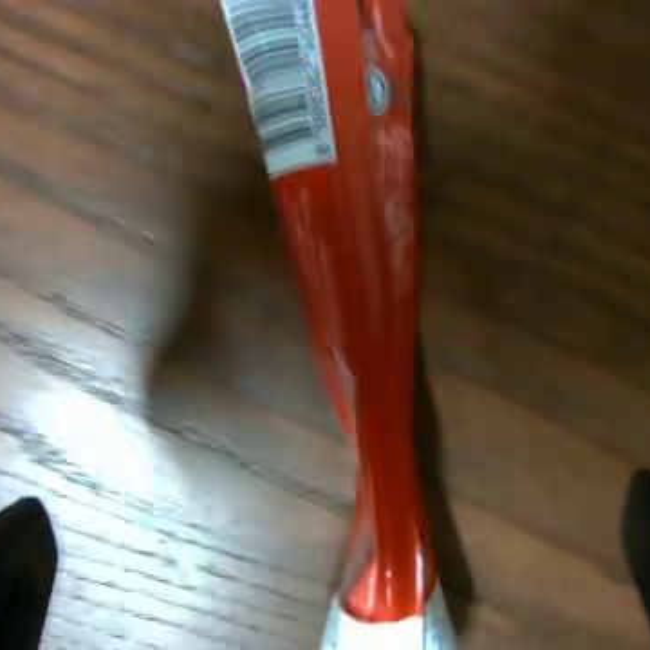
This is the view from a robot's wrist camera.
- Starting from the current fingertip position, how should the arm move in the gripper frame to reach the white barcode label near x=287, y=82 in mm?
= left: 6, then up: 67, then forward: 36
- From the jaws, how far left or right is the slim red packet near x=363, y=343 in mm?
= right: 8
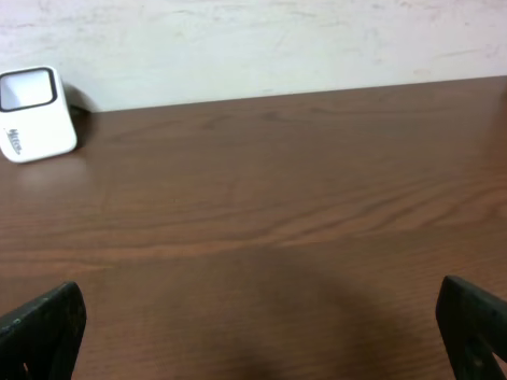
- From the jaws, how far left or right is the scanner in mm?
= left: 279
